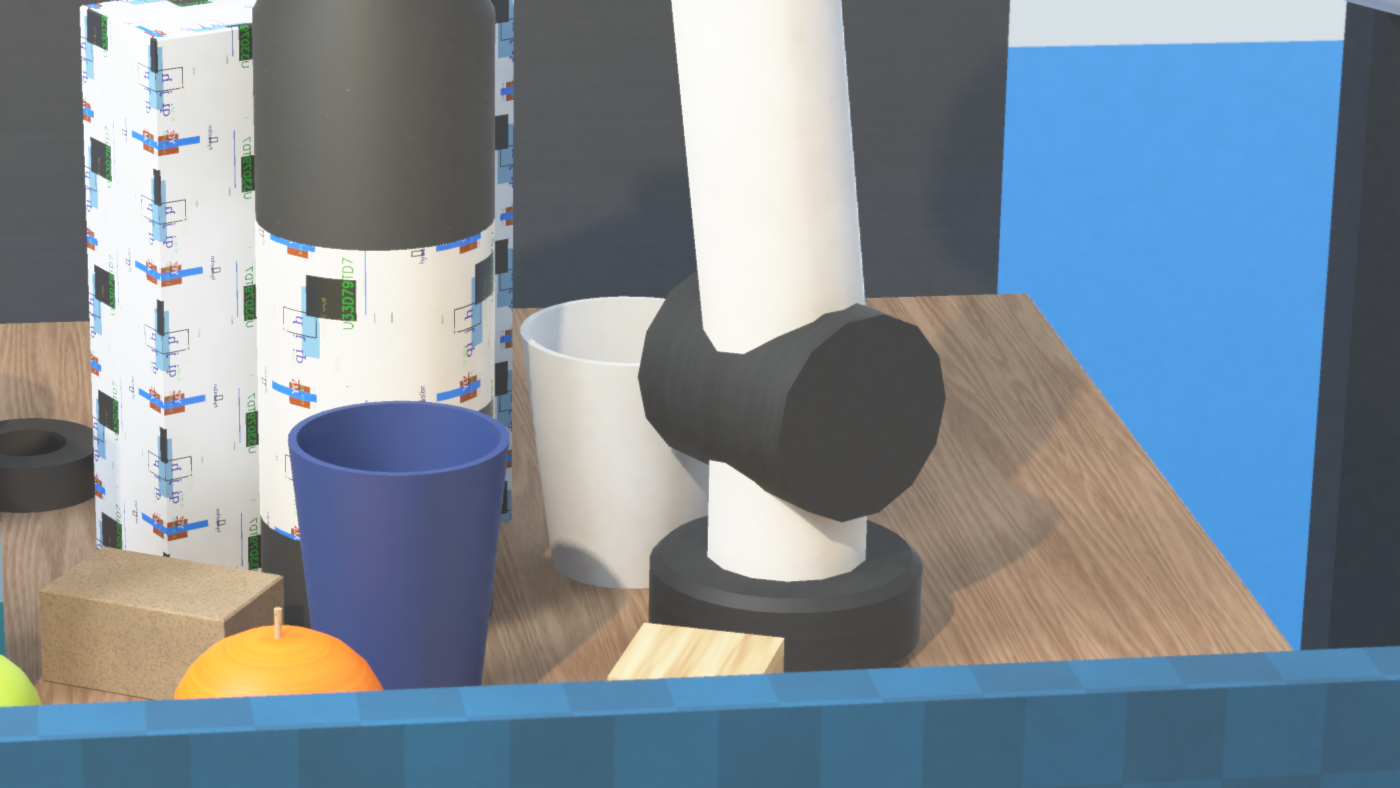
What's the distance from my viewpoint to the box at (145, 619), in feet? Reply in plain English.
4.9 feet, roughly.
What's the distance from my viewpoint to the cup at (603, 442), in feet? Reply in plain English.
5.2 feet, roughly.
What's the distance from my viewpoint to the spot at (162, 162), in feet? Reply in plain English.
5.0 feet, roughly.
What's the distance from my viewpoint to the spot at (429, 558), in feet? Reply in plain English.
4.6 feet, roughly.
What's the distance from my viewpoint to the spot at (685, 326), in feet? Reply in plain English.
5.0 feet, roughly.
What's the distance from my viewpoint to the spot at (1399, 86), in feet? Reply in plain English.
9.6 feet, roughly.
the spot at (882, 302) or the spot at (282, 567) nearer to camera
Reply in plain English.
The spot at (282, 567).
